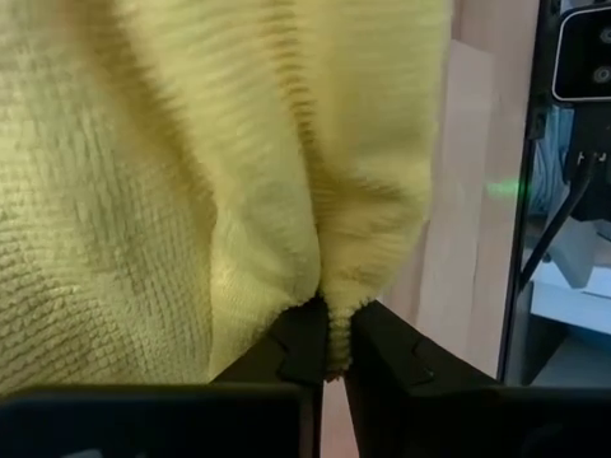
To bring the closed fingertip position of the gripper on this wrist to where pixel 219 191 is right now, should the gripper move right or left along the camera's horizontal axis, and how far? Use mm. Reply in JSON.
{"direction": "left", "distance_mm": 26}

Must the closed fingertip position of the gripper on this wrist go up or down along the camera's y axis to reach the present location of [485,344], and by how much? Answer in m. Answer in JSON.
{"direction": "down", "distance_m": 0.048}

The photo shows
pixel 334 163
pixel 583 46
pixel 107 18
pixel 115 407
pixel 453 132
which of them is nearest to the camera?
pixel 115 407

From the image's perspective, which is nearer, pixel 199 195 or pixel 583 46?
pixel 199 195

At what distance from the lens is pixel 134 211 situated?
0.255 feet

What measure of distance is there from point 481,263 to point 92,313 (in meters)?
0.19

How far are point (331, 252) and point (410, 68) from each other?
43mm

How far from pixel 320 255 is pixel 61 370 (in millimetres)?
57

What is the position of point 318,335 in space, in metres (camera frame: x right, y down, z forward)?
(0.002, 0.019, 0.075)

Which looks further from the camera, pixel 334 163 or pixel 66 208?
pixel 334 163

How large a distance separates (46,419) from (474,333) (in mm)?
226

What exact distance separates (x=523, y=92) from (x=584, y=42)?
5.5 centimetres

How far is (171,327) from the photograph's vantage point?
0.291 ft

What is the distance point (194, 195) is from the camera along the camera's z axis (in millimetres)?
84

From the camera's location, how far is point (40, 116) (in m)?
0.07

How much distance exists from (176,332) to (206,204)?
1.15 inches

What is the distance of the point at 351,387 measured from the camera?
0.09m

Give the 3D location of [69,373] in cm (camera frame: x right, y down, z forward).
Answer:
(-4.7, 2.8, 8.0)

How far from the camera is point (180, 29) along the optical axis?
0.232 ft

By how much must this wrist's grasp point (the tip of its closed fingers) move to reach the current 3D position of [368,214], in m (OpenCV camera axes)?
(0.005, -0.023, -0.015)

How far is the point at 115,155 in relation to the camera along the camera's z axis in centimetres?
7.3

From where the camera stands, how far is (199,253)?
8.8 centimetres

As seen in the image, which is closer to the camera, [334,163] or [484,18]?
[334,163]

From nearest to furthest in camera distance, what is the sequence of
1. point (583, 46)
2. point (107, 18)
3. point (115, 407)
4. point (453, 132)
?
point (115, 407)
point (107, 18)
point (453, 132)
point (583, 46)

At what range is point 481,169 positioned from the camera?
0.631ft

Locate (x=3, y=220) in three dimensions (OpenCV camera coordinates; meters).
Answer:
(-0.050, -0.001, 0.067)

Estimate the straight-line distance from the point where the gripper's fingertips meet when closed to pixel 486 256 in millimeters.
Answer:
138
